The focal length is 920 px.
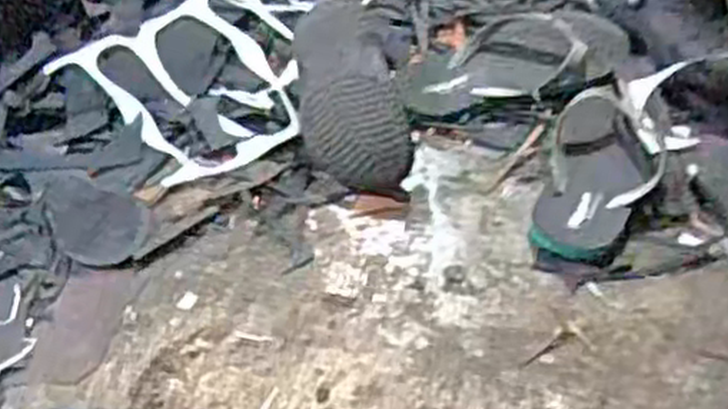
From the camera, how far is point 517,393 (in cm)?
79.8

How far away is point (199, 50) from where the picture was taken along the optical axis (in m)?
1.082

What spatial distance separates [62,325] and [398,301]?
31.4 cm

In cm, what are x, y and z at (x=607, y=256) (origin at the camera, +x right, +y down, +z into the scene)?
(22.9, 5.3, 92.2)

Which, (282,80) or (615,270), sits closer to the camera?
(615,270)

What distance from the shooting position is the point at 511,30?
1.128 m

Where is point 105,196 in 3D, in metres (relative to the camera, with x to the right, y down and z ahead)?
(-0.271, -0.009, 0.946)

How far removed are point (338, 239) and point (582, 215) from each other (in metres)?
0.242

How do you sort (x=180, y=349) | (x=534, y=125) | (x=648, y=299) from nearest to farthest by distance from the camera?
(x=180, y=349) → (x=648, y=299) → (x=534, y=125)

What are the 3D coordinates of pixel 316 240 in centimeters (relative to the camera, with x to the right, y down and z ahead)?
(-4.8, 3.7, 91.0)

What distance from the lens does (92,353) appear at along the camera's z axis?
79.5 cm

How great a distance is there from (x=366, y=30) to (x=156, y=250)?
34.8 centimetres

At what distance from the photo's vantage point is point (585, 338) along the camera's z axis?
33.22 inches

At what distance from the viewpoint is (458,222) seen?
94.4cm

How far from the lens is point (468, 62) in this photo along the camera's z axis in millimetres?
1095

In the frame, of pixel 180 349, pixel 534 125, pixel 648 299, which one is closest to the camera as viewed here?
pixel 180 349

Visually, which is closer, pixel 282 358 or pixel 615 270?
pixel 282 358

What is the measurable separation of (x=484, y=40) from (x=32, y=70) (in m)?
0.526

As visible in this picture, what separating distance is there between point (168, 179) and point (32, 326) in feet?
0.727

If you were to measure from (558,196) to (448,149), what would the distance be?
0.125 metres

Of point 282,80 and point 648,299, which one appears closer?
point 648,299

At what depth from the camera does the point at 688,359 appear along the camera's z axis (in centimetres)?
83.8

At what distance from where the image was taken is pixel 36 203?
940mm
